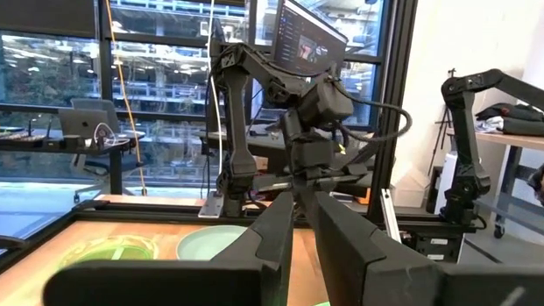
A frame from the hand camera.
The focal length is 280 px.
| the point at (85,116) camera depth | 204.8 cm |
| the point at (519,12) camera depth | 304.9 cm |
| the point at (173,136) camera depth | 330.4 cm |
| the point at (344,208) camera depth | 8.9 cm |
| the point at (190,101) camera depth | 325.4 cm |
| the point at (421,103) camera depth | 323.5 cm |
